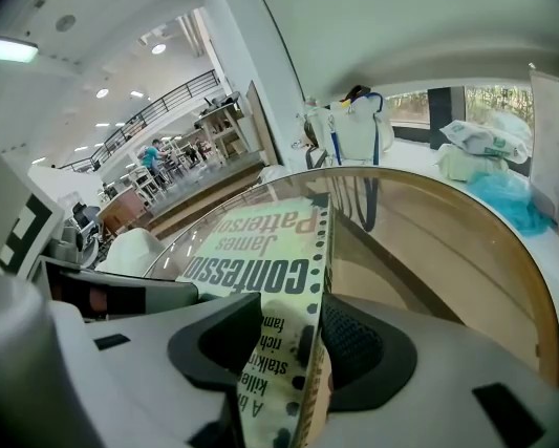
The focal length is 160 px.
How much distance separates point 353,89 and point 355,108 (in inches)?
8.45

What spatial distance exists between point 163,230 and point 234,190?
103.5 cm

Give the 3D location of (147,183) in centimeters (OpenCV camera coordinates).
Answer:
(-229.9, -68.0, 228.5)

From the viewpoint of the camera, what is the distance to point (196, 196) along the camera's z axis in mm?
1913

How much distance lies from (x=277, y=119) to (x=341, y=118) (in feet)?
2.38

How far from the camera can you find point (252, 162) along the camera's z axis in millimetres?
2042

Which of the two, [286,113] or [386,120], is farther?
[286,113]

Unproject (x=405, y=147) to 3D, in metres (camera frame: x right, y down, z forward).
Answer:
(0.420, -0.257, 0.406)

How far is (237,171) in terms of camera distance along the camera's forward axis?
1.94 meters

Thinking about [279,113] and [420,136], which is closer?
[420,136]

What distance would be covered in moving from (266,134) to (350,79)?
106.6 centimetres

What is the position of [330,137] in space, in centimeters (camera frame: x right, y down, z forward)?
(16.9, -28.7, 47.0)

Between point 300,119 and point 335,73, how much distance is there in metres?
0.46

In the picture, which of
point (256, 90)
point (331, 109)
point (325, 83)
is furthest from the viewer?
point (256, 90)

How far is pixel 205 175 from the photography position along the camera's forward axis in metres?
2.55

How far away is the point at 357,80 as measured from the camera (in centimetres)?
43.1

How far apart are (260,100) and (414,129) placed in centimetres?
119.7

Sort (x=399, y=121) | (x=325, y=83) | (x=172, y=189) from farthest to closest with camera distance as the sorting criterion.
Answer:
(x=172, y=189) → (x=325, y=83) → (x=399, y=121)

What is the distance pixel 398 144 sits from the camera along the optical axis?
0.44 meters

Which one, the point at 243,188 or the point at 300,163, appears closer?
the point at 300,163

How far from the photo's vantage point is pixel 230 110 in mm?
1835

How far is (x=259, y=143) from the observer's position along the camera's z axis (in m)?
1.99

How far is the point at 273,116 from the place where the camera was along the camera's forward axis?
97.5cm
